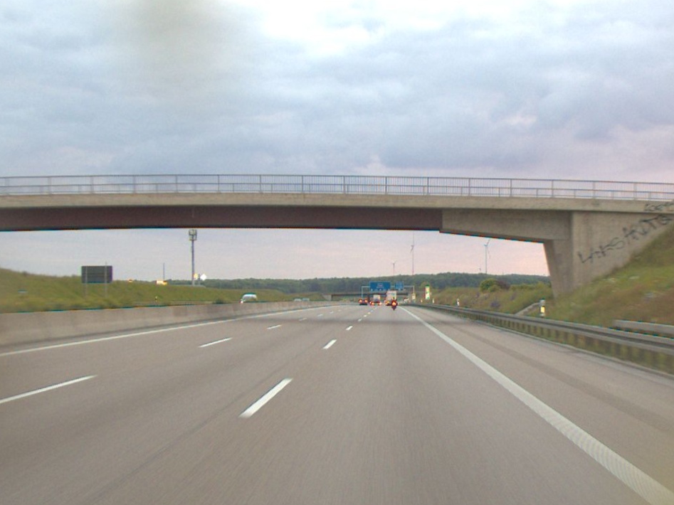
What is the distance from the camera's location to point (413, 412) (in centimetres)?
1490

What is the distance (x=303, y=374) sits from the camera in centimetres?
2175

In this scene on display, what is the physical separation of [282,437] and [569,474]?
3.53m

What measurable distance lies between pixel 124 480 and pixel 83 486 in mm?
359

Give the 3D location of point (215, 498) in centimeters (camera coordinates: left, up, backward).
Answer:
(90, -175, -860)

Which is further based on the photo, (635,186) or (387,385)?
(635,186)

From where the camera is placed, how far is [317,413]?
14.7 metres

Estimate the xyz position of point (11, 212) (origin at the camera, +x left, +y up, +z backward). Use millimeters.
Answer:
(18970, 2223, -68739)

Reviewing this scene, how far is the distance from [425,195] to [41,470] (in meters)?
56.9

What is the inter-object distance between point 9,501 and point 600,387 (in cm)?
1285

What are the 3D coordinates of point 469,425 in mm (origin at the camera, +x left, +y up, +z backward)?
(-1563, -1952, -13437)

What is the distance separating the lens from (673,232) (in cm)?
6350

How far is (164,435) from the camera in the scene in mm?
12469

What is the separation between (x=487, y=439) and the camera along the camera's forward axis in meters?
12.3

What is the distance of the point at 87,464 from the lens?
10.3 metres

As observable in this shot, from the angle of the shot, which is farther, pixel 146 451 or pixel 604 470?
pixel 146 451

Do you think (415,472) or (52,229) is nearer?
(415,472)

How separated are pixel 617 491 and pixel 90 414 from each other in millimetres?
7700

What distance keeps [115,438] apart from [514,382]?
32.1 ft

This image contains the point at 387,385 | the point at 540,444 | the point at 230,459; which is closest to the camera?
the point at 230,459

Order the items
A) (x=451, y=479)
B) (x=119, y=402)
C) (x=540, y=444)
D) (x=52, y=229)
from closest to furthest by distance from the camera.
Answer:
(x=451, y=479)
(x=540, y=444)
(x=119, y=402)
(x=52, y=229)

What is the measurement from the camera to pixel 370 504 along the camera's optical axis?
835cm

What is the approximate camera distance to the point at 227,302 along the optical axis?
3089 inches
